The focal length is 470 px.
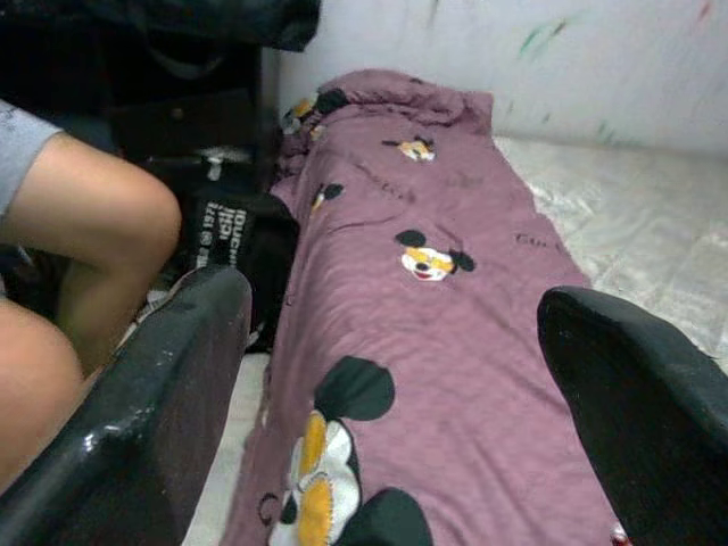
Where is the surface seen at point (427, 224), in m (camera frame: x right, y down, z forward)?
(0.116, -0.086, 0.850)

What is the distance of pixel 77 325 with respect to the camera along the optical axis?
673 millimetres

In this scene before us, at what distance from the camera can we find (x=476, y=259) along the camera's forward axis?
30.80 inches

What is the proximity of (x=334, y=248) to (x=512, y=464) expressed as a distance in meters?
0.44

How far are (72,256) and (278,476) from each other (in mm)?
396

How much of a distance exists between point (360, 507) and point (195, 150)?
0.84 meters

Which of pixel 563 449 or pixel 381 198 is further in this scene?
pixel 381 198

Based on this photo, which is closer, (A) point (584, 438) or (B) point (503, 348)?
(A) point (584, 438)

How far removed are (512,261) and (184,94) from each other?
2.325 feet

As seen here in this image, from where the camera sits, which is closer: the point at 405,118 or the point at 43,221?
the point at 43,221

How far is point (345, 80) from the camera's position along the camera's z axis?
125.7cm

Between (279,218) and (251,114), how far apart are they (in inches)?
8.99

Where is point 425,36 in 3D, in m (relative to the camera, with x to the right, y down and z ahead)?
(0.169, -0.639, 1.254)

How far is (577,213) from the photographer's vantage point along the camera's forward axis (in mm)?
1036

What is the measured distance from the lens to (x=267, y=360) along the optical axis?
1.10m

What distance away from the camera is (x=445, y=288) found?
705mm

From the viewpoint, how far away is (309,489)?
1.572 feet

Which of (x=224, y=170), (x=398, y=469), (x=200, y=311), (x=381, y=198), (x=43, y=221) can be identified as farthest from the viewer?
(x=224, y=170)

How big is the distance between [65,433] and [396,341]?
1.815 feet

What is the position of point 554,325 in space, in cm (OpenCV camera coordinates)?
(4.0, 1.1, 9.6)

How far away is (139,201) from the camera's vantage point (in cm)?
58.8

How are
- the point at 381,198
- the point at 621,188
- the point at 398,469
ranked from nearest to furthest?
the point at 398,469 → the point at 381,198 → the point at 621,188

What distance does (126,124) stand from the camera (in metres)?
0.94
